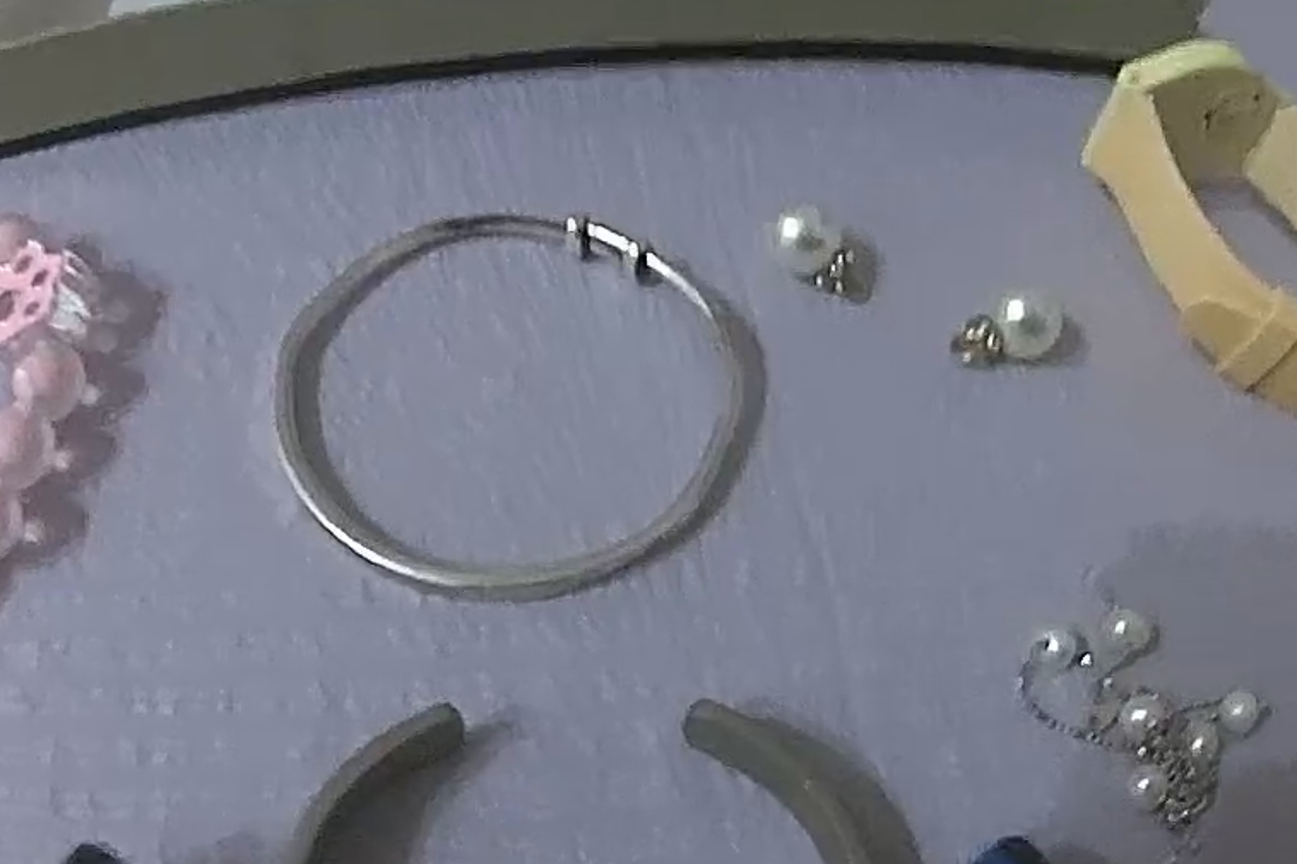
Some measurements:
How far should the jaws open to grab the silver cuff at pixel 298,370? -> My estimate is 7.1 centimetres.
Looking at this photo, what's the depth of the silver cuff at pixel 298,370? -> 15.8 centimetres from the camera.
